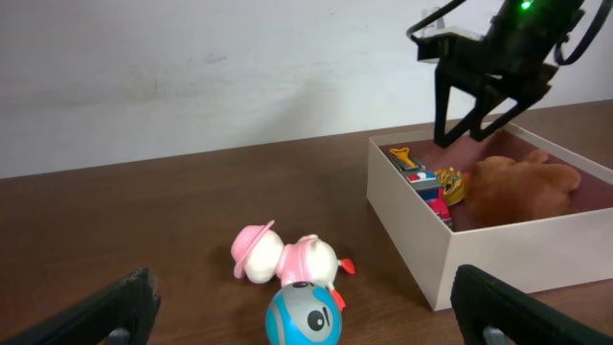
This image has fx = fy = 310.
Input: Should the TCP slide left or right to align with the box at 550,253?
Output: Right.
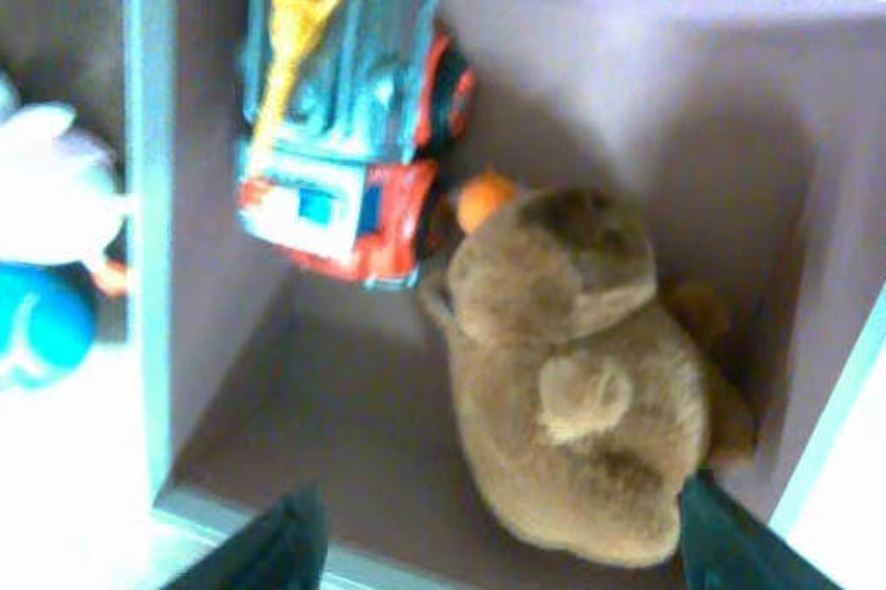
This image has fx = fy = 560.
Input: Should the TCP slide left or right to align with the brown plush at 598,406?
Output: Right.
